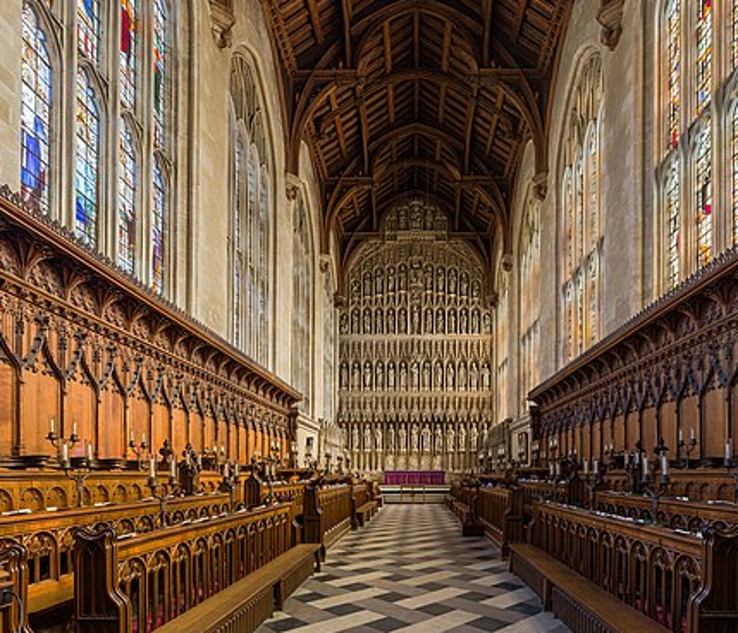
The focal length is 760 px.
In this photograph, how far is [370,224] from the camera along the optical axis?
3767 cm

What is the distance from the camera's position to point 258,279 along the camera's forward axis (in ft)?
71.9

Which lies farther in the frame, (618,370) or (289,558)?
(618,370)

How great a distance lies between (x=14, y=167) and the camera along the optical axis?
26.3ft

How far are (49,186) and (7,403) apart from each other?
10.6 ft

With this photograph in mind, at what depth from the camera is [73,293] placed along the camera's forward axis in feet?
29.9

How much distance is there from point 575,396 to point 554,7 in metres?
10.4

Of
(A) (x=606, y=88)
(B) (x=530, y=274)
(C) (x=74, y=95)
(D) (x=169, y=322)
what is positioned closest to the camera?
(C) (x=74, y=95)

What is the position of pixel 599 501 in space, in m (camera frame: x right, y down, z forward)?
(2.50, 1.98, 8.21)

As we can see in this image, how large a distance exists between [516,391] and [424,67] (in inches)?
500

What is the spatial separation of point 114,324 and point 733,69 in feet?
30.5

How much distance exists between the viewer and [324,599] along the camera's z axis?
7.80m

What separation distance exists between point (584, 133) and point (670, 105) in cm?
647

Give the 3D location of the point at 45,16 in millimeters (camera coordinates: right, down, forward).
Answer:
(-3995, -3730, 9409)

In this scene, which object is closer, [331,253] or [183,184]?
[183,184]

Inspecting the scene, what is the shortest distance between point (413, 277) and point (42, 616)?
33093mm

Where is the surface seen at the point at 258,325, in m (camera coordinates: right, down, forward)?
(-3.09, 0.23, 21.85)

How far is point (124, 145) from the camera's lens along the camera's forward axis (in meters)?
12.1

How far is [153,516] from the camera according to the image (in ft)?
24.4

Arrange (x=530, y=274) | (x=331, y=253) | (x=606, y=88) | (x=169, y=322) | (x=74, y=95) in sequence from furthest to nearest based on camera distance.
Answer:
(x=331, y=253), (x=530, y=274), (x=606, y=88), (x=169, y=322), (x=74, y=95)

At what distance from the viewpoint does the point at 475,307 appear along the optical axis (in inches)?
1485

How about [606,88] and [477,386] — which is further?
[477,386]

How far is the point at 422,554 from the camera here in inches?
452
